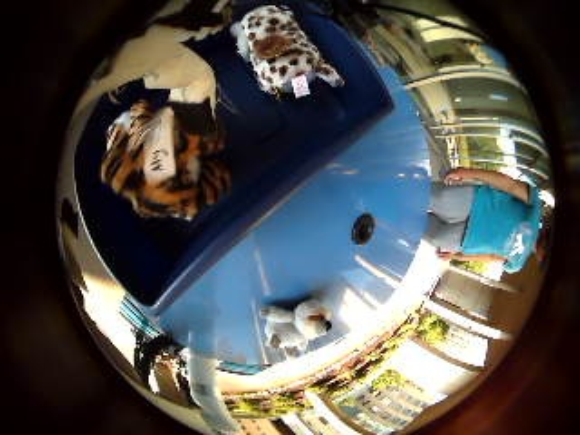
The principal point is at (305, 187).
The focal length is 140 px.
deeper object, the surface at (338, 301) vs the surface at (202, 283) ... surface at (338, 301)
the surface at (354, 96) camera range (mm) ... 176
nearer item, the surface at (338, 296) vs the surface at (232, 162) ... surface at (232, 162)
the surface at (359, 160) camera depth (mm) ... 256
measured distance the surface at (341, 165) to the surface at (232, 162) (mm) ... 179
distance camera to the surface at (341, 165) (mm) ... 239
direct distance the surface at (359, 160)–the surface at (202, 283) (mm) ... 359
